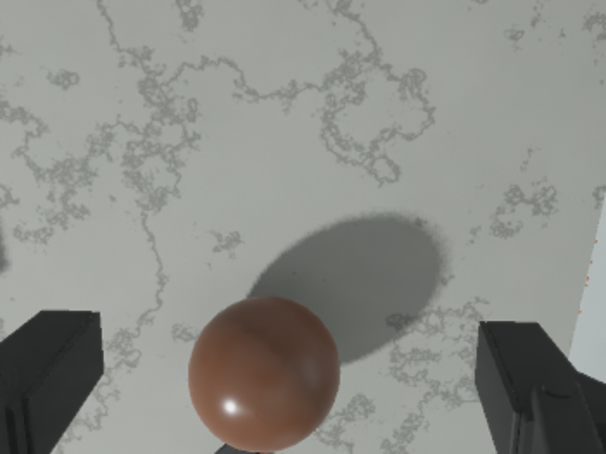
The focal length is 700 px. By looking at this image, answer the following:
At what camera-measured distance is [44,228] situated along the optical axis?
282 millimetres

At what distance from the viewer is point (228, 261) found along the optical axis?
11.23 inches

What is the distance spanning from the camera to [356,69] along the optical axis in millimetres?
261

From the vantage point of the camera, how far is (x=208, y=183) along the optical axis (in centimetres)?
27.5

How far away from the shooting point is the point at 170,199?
0.911 ft

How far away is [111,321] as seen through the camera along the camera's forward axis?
0.294 m

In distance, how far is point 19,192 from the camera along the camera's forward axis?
278mm

